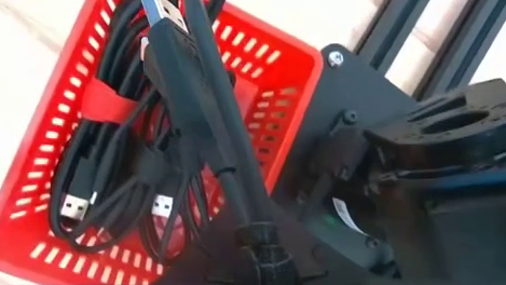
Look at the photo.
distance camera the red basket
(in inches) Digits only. 7
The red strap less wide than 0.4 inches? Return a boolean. false
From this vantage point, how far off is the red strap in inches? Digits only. 7
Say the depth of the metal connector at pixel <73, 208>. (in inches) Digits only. 7
